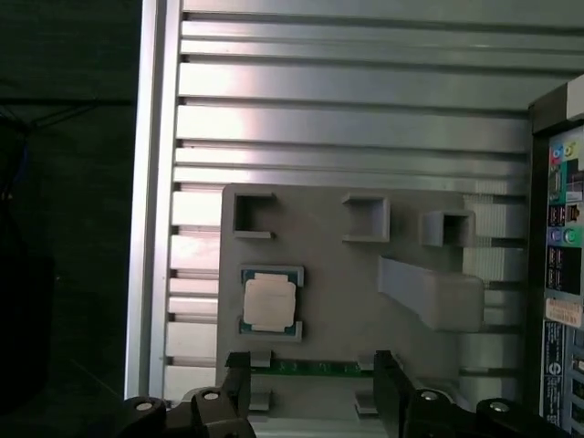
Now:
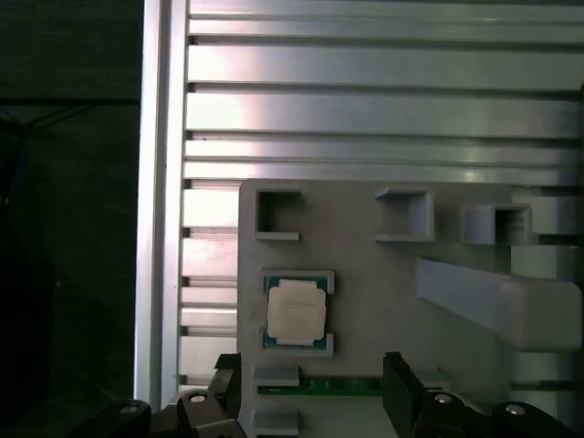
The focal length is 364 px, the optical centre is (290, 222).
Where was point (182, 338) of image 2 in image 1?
[169, 324]
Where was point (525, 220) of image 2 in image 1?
[470, 225]
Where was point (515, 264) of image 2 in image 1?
[467, 263]
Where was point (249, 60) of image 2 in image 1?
[235, 77]
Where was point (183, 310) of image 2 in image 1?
[171, 299]
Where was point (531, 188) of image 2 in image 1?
[483, 196]
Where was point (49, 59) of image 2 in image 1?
[53, 60]
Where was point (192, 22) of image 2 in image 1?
[183, 42]
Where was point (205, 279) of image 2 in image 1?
[191, 272]
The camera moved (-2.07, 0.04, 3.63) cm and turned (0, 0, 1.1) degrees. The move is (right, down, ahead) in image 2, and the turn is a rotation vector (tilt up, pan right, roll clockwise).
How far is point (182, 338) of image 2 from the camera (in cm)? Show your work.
Match in image 1: (169, 324)
Lens distortion: small
Without the rotation = (169, 324) rotated by (0, 0, -1.1) degrees = (171, 326)
Disparity in y = 326 - 338 = -12 px
Pixels from centre = 326 - 222 = 104 px
Depth = (focal length × move down - pixels from centre × move ahead) / disparity = (364 × 0.04 - 104 × 3.63) / (-12) = (14.56 - 377.52) / (-12) = -362.96 / (-12) = 30.2 cm
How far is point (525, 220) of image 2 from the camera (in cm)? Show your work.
Match in image 1: (470, 225)
Lens distortion: small
Without the rotation = (470, 225) rotated by (0, 0, -1.1) degrees = (470, 222)
Disparity in x = 470 - 525 = -55 px
Pixels from centre = 470 - 290 = 180 px
Depth = (focal length × move right - pixels from centre × move ahead) / disparity = (364 × (-2.07) - 180 × 3.63) / (-55) = (-753.48 - 653.4) / (-55) = -1406.88 / (-55) = 25.6 cm
